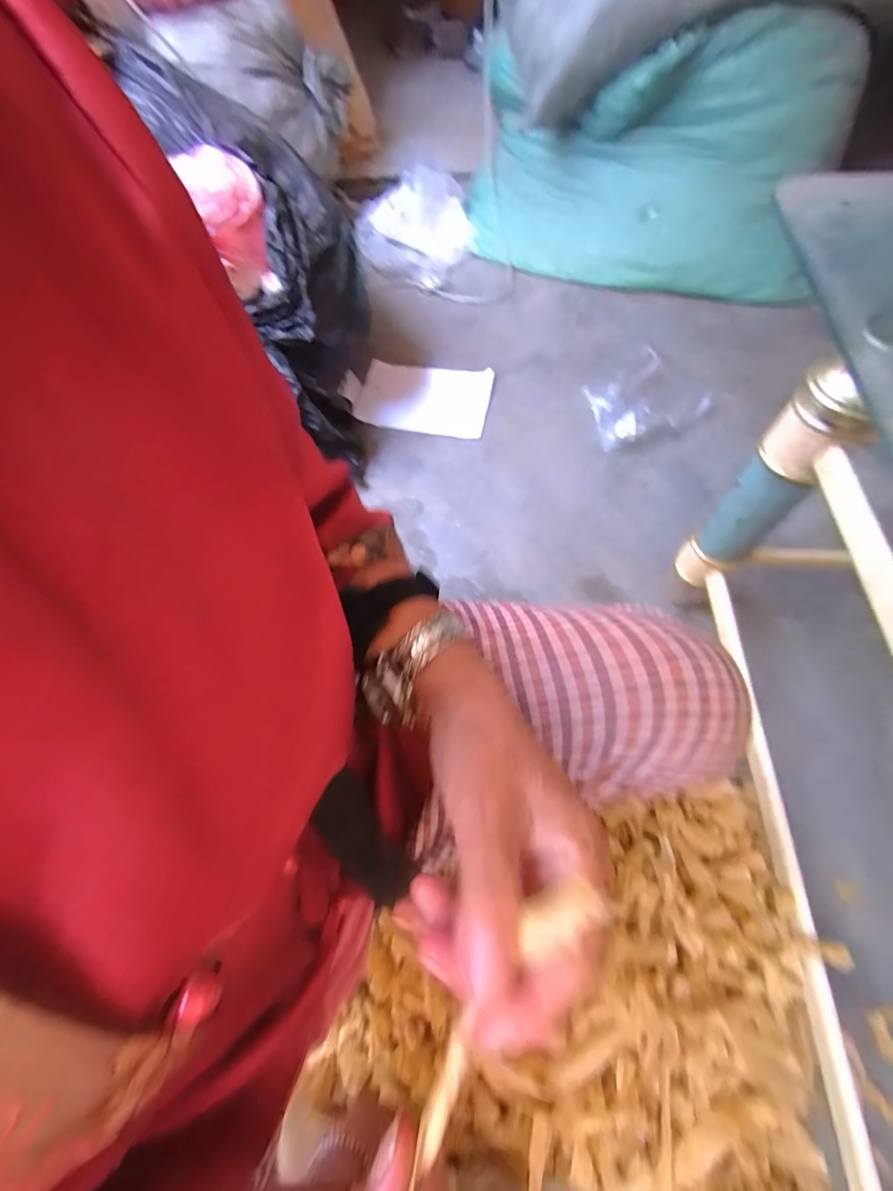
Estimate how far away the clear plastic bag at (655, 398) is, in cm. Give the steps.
Endpoints: (603, 449), (703, 386)
Physical size ≈ 24.9 cm
Apparent size = √((703 − 603)² + (449 − 386)²) = 118 px
Focal length ≈ 440 px
Depth = focal length × physical size / apparent size = 440 × 24.9 / 118 = 92.8 cm
